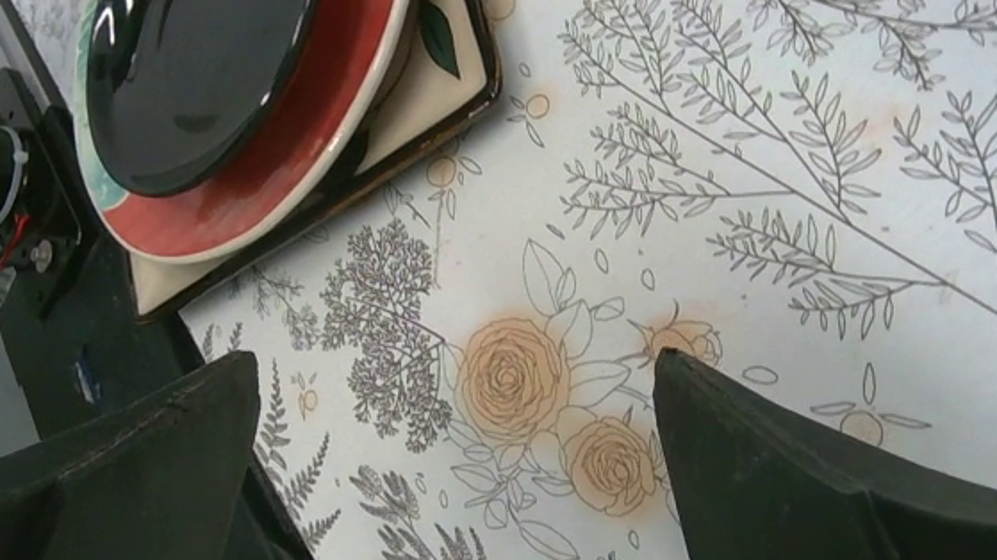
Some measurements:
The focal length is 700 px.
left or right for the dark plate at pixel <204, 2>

left

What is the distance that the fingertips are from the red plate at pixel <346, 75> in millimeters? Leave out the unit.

133

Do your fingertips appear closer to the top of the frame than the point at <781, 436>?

yes

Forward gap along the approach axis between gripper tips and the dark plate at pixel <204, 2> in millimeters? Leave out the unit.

177

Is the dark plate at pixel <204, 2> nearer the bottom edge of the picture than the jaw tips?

no

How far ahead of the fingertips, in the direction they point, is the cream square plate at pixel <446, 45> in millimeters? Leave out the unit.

129

